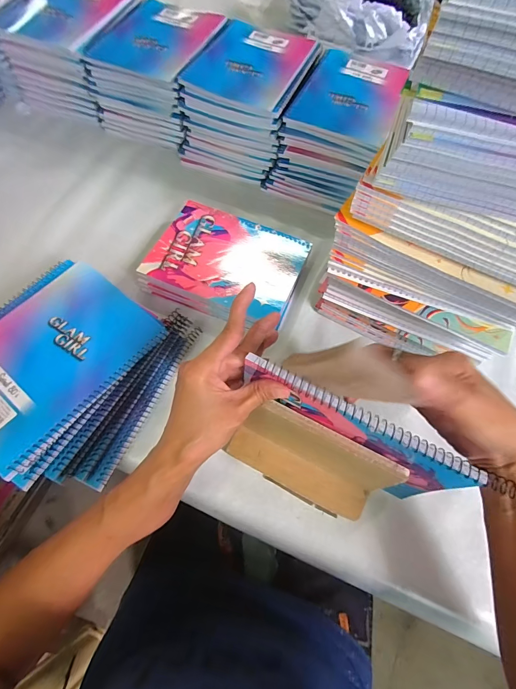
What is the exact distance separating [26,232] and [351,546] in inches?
23.58

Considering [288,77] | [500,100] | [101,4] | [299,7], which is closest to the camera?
[500,100]

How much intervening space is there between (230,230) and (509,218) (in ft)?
1.115

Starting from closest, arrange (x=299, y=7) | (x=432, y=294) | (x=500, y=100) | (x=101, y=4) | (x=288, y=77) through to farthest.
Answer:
1. (x=500, y=100)
2. (x=432, y=294)
3. (x=288, y=77)
4. (x=101, y=4)
5. (x=299, y=7)

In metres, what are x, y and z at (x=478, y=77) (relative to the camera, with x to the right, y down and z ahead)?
(0.132, -0.160, 0.209)

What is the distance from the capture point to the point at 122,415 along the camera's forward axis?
39.8 centimetres

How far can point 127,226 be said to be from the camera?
54.2 centimetres

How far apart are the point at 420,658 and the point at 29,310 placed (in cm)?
133.0

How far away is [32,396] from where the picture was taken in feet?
1.123

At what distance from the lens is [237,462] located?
15.33 inches

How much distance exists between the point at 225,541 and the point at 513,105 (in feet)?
1.989

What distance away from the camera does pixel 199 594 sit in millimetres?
509

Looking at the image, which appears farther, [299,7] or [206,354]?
[299,7]

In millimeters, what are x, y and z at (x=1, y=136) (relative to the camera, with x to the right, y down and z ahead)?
(-470, -381, 637)

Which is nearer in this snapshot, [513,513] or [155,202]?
[513,513]

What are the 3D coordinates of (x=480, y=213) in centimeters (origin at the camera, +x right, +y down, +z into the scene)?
(17.0, -10.0, 26.5)

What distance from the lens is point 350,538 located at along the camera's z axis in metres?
0.368

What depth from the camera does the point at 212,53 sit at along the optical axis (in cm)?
53.9

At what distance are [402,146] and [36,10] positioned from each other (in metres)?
0.723

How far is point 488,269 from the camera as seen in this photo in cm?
28.9

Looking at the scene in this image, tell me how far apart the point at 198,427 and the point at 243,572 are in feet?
1.346

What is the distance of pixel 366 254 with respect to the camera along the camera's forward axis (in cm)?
34.6

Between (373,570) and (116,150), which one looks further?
(116,150)
